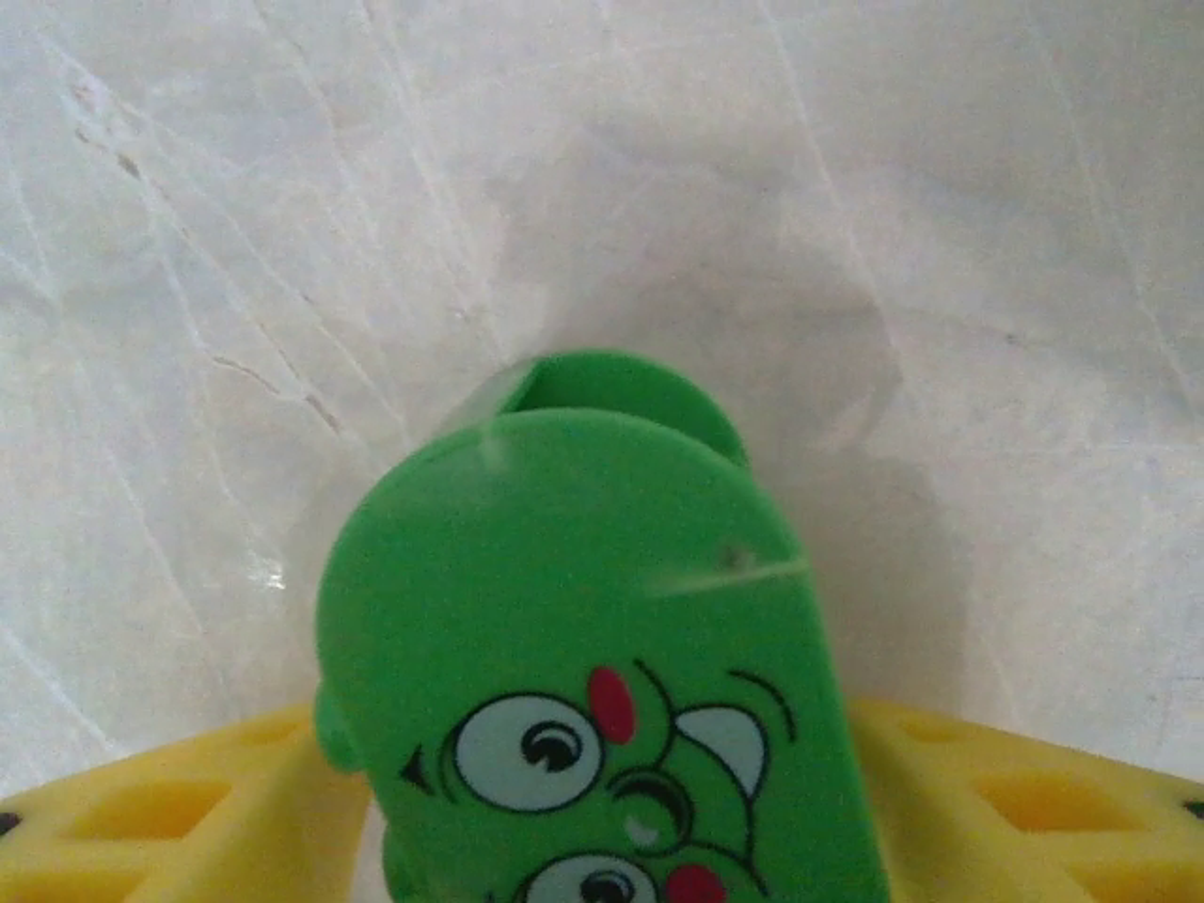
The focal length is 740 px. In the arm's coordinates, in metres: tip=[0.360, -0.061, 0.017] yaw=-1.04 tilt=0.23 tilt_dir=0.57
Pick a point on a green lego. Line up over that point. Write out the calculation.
Green lego: pixel (584, 640)
Going straight down, the gripper lands at: (597, 733)
Offset right in the picture ≈ -0.001 m
Offset up in the picture ≈ 0.025 m
Picture right, in the arm's axes = (cos(yaw), sin(yaw)) = (cos(-1.04), sin(-1.04)) = (0.506, -0.862)
Picture up, in the arm's axes = (-sin(yaw), cos(yaw)) = (0.862, 0.506)
Move = offset right · picture right + offset up · picture up = -0.001 · (0.506, -0.862) + 0.025 · (0.862, 0.506) = (0.021, 0.014) m
New position = tip + move = (0.360, -0.061) + (0.021, 0.014) = (0.381, -0.047) m
Distance to move = √(0.021² + 0.014²) = 0.025 m
Lined up to begin with (within 0.02 m)? 0.025 ≥ 0.02, so no
